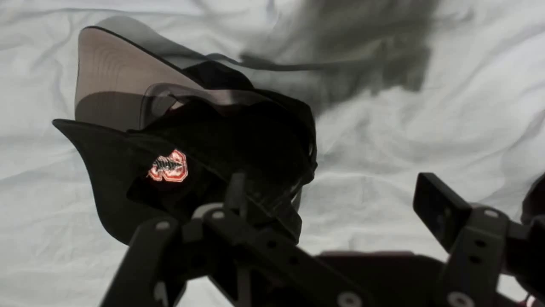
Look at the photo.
caps (x, y):
(239,141)
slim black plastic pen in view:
false
point (192,291) camera distance:
41.8 centimetres
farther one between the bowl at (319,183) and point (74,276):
bowl not found
